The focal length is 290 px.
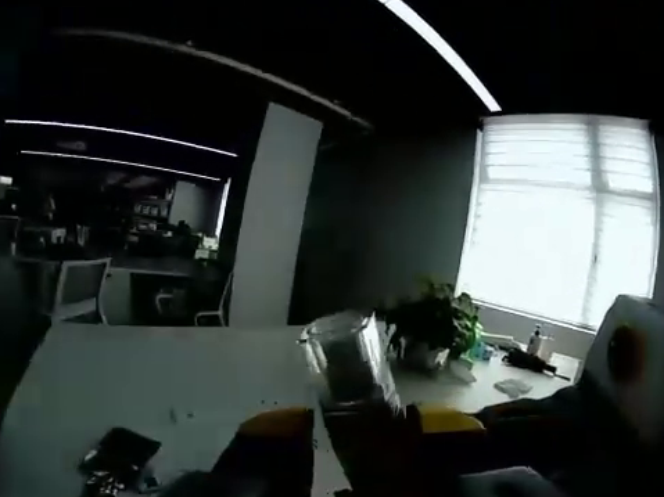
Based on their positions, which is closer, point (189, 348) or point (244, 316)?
point (189, 348)

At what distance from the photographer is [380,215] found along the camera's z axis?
3.294 meters

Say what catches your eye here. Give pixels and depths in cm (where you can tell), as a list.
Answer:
- long white worktop [157, 384]: 60.2 cm
- bright window [552, 218]
- green potted plant [431, 321]: 98.3 cm

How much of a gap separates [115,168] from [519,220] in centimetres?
580.4

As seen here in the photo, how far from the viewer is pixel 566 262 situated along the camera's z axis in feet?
5.760

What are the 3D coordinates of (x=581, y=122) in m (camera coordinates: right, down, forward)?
(2.079, -1.158, 1.637)

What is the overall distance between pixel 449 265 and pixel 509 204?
80.1 cm

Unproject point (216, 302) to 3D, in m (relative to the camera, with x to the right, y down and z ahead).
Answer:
(-0.887, 0.397, 2.093)

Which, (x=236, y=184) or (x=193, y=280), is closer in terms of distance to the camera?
(x=193, y=280)

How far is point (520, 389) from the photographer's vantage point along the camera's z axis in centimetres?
84.1

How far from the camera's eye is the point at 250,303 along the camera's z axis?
9.650 ft

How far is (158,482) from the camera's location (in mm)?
296

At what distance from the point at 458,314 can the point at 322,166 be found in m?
3.672

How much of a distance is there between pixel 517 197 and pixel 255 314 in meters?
2.820

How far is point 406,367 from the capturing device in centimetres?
102.6

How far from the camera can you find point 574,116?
66.11 inches

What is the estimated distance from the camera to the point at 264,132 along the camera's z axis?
111.66 inches

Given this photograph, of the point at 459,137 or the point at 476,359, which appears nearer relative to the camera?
the point at 476,359
